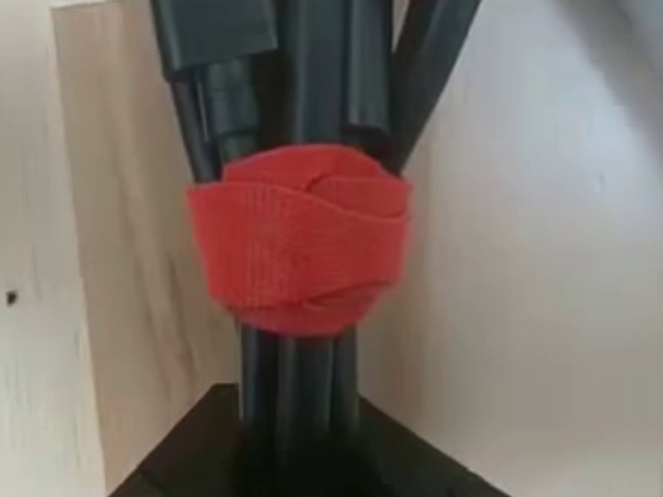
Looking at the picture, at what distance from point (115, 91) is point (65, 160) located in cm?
1.2

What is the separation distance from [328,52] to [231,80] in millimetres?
10

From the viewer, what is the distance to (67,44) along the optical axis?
9.3 centimetres

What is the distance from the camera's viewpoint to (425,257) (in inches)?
3.91

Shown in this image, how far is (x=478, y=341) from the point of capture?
0.10 meters

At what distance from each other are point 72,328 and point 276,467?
4.3 centimetres

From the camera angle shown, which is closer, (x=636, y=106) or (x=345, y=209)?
(x=345, y=209)

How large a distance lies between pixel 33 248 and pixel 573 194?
7.5cm

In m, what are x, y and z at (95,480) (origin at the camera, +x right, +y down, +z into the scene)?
(-0.038, 0.037, 0.106)

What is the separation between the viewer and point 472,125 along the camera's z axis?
0.10 meters

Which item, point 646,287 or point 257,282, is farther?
point 646,287

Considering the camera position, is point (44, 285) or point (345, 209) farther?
point (44, 285)

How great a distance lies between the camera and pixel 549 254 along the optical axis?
98mm

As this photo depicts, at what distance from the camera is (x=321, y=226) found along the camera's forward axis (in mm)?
71

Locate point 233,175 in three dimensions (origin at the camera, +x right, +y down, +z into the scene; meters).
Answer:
(-0.010, -0.008, 0.072)

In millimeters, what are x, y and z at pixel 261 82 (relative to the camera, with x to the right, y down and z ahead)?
(-8, -17, 74)

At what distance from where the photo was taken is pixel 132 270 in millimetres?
99

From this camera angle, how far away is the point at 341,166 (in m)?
0.07

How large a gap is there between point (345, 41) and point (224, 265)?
26 millimetres

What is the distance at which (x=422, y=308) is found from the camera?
10.0 cm

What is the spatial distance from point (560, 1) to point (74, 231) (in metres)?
0.07
